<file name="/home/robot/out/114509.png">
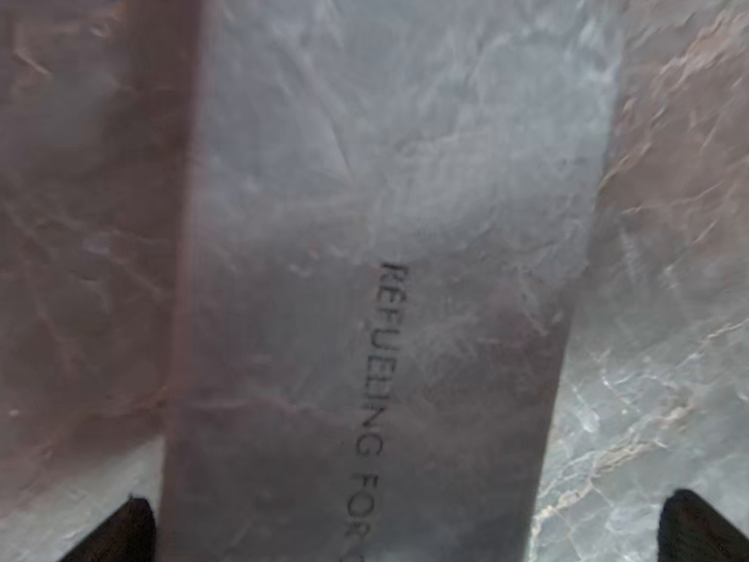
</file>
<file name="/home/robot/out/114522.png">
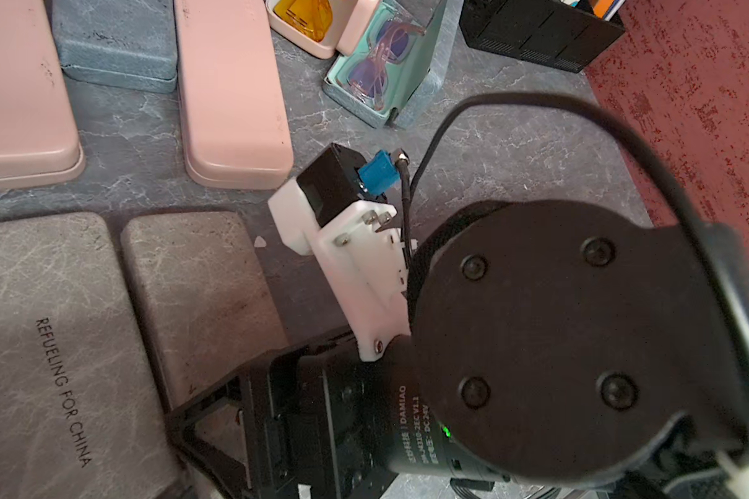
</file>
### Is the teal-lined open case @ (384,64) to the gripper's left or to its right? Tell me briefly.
My answer: left.

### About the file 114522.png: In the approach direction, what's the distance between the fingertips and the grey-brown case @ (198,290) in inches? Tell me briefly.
The grey-brown case @ (198,290): 5.5 inches.

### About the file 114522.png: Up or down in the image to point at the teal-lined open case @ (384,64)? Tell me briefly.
Up, as the camera sees it.

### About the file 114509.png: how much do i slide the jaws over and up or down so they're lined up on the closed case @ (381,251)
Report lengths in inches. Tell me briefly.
About 0.2 inches to the left and 1.9 inches up.

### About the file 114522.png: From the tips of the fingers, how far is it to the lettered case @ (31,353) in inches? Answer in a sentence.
It measures 7.6 inches.

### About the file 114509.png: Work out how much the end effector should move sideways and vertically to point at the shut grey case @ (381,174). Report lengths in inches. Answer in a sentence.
The move is 0.2 inches to the left and 2.3 inches up.

